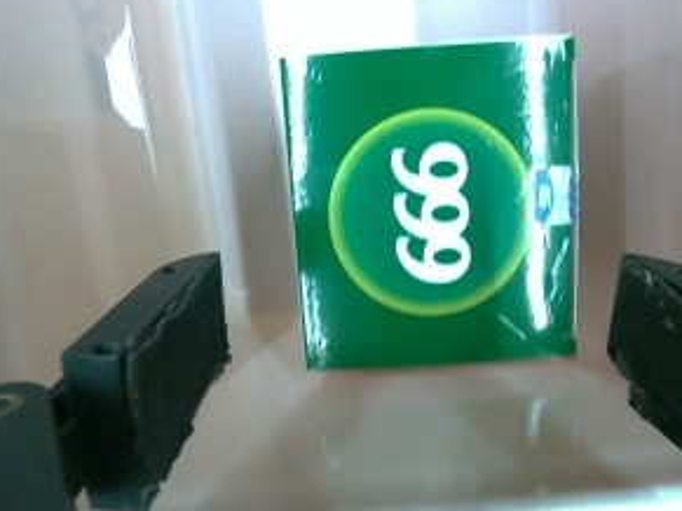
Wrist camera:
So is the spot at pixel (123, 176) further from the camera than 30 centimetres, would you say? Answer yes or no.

No

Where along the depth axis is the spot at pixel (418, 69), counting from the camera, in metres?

Approximately 0.128 metres

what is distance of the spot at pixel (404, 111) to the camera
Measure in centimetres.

Approximately 13.0 centimetres

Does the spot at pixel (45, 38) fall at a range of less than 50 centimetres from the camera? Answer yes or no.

Yes

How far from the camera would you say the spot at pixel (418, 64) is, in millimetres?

Approximately 128 millimetres

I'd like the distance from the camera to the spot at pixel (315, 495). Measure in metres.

Approximately 0.239 metres

